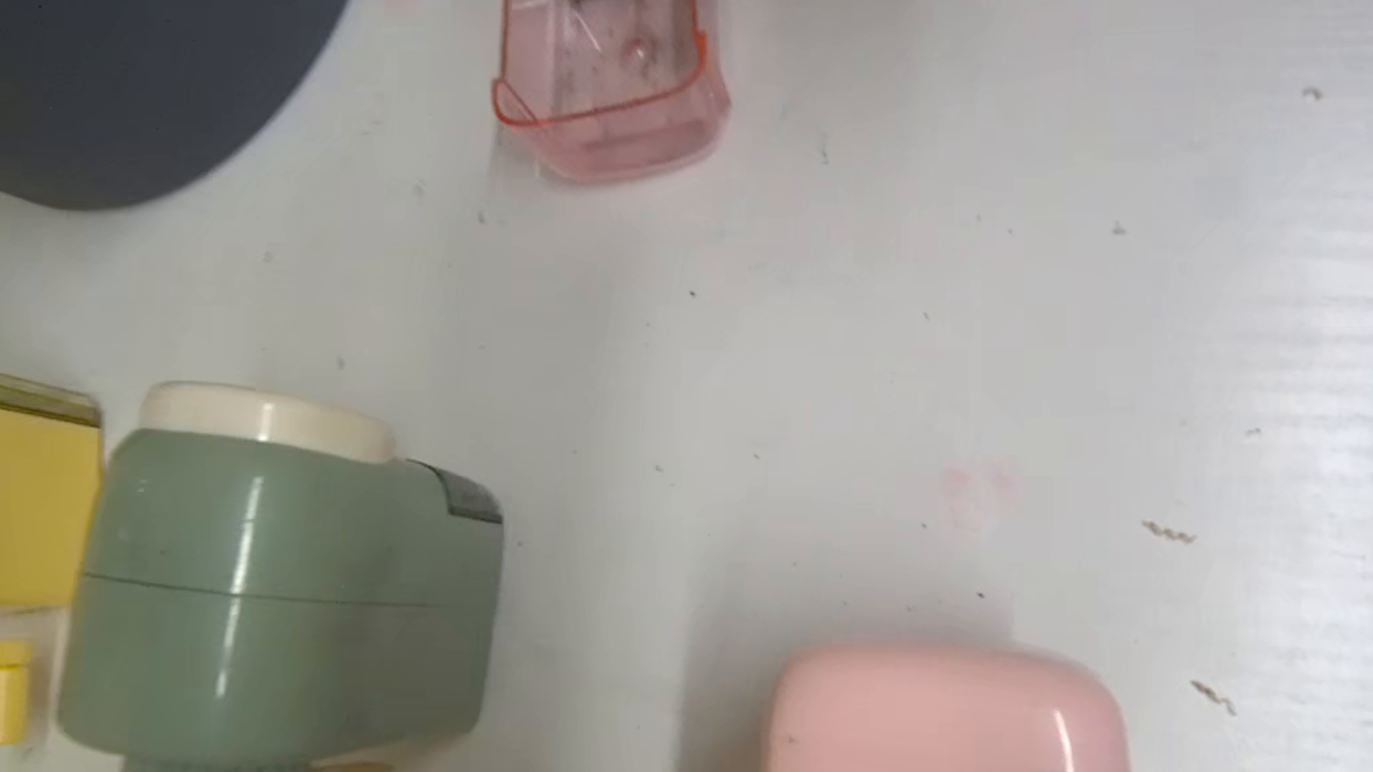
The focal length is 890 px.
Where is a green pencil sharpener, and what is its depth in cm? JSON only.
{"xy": [293, 562], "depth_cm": 16.2}
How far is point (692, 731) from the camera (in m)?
0.214
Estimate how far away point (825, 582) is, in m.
0.211
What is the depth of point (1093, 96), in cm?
21.2
